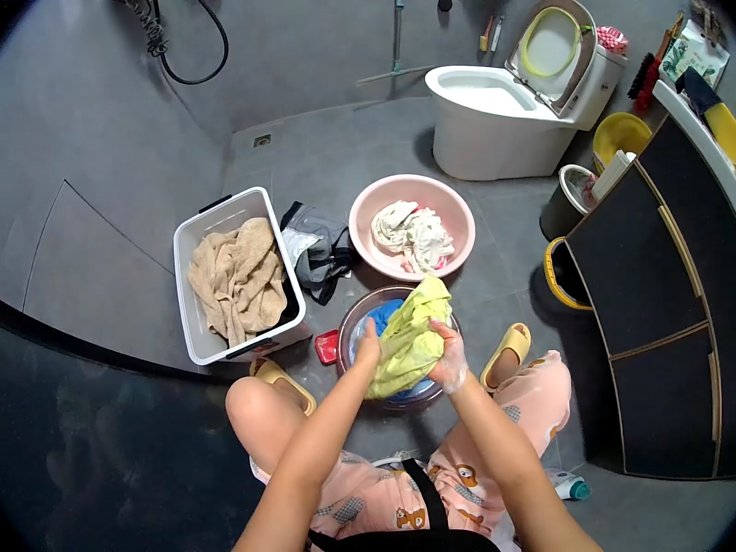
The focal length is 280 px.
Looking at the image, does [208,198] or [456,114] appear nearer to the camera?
[456,114]

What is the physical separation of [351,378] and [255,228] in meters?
0.53

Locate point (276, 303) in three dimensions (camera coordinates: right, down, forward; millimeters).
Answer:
(-254, 77, 754)

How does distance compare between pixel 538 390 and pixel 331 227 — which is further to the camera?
pixel 331 227

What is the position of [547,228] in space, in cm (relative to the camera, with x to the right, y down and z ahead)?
(69.7, -18.5, 92.9)

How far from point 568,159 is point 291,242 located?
1266 mm

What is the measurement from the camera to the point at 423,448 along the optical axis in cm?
76.8

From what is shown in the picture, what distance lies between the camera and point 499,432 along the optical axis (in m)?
0.34

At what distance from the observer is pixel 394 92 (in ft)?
4.31

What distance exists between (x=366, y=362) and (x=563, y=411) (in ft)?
1.17

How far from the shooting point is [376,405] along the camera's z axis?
759 mm

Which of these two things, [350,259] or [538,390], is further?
[350,259]

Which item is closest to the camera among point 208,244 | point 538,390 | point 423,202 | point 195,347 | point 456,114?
point 538,390

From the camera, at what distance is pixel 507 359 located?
722 millimetres

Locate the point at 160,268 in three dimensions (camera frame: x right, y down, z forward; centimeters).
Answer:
(-56.8, -2.3, 62.5)

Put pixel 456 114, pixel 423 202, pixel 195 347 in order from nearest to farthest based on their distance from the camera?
pixel 195 347, pixel 456 114, pixel 423 202

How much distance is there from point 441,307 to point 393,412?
47.5cm

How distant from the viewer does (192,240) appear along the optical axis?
29.66 inches

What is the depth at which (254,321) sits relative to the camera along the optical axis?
0.71 meters

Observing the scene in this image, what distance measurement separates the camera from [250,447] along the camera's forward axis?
13.61 inches

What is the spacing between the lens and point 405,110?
1.31m

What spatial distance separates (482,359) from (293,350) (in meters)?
0.60

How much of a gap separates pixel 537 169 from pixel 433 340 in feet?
3.58
